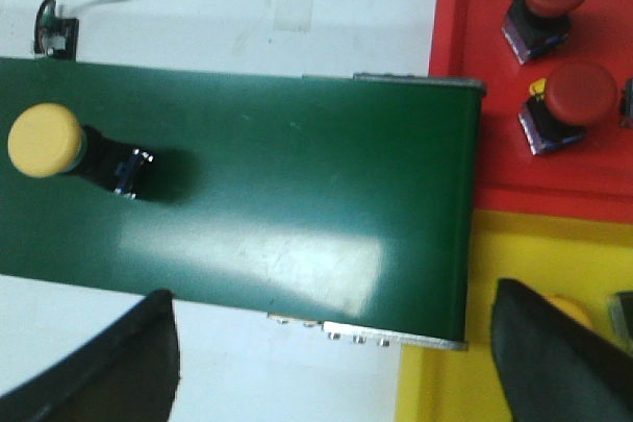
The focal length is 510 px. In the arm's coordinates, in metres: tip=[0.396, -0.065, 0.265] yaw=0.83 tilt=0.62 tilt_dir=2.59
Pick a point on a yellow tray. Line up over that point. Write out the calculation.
Yellow tray: at (458, 404)
Spot straight below the gripper: (384, 318)
Offset right in the picture: about 0.041 m
Offset up in the picture: about -0.055 m
Picture right, in the arm's axes = (cos(yaw), sin(yaw)) = (cos(0.83), sin(0.83)) = (0.675, 0.738)
Picture up, in the arm's axes = (-sin(yaw), cos(yaw)) = (-0.738, 0.675)
Move = offset right * picture right + offset up * picture up = 0.041 * (0.675, 0.738) + (-0.055) * (-0.738, 0.675) = (0.068, -0.007) m
New position = tip + move = (0.396, -0.065) + (0.068, -0.007) = (0.464, -0.072) m
Distance to move = sqrt(0.068^2 + (-0.007)^2) = 0.068 m
Lined up to begin with (within 0.02 m)? 0.068 >= 0.02, so no
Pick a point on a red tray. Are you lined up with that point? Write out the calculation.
Red tray: at (584, 171)
Spot straight below the gripper: (384, 318)
Offset right in the picture: about 0.134 m
Offset up in the picture: about 0.093 m
Picture right, in the arm's axes = (cos(yaw), sin(yaw)) = (cos(0.83), sin(0.83)) = (0.675, 0.738)
Picture up, in the arm's axes = (-sin(yaw), cos(yaw)) = (-0.738, 0.675)
Move = offset right * picture right + offset up * picture up = 0.134 * (0.675, 0.738) + 0.093 * (-0.738, 0.675) = (0.022, 0.162) m
New position = tip + move = (0.396, -0.065) + (0.022, 0.162) = (0.418, 0.097) m
Distance to move = sqrt(0.022^2 + 0.162^2) = 0.163 m
Lined up (within 0.02 m)? 0.163 >= 0.02, so no
